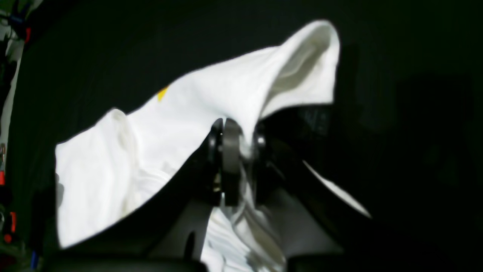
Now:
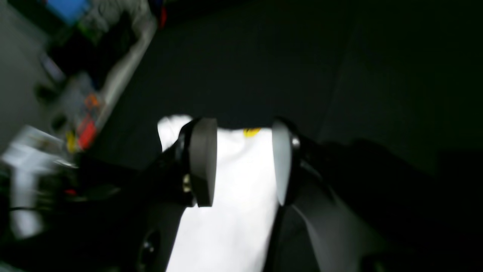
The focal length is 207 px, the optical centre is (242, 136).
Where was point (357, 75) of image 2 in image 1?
[172, 19]
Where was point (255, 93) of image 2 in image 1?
[112, 66]
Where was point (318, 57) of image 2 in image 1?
[146, 15]
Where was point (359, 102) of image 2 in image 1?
[177, 41]
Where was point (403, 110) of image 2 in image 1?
[201, 35]
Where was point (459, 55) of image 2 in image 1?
out of view
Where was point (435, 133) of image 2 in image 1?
[219, 44]
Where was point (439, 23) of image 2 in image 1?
out of view
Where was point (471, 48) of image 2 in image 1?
out of view
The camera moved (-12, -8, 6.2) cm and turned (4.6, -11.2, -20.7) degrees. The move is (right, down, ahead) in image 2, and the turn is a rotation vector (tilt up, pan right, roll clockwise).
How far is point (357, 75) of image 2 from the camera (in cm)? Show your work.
In image 1: (172, 19)
Lens distortion: small
Without the rotation = (172, 19) rotated by (-4.6, 11.2, 20.7) degrees = (255, 34)
Parallax in x = 255 − 357 = -102 px
Pixels from centre = 255 − 242 = 13 px
Depth = (focal length × move right − pixels from centre × move ahead) / parallax = (207 × (-12) − 13 × 6.2) / (-102) = (-2484 − 80.6) / (-102) = -2564.6 / (-102) = 25.1 cm
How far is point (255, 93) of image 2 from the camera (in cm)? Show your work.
In image 1: (112, 66)
Lens distortion: small
Without the rotation = (112, 66) rotated by (-4.6, 11.2, 20.7) degrees = (190, 59)
Parallax in x = 190 − 255 = -65 px
Pixels from centre = 190 − 242 = -52 px
Depth = (focal length × move right − pixels from centre × move ahead) / parallax = (207 × (-12) − (-52) × 6.2) / (-65) = (-2484 − (-322.4)) / (-65) = -2161.6 / (-65) = 33.3 cm
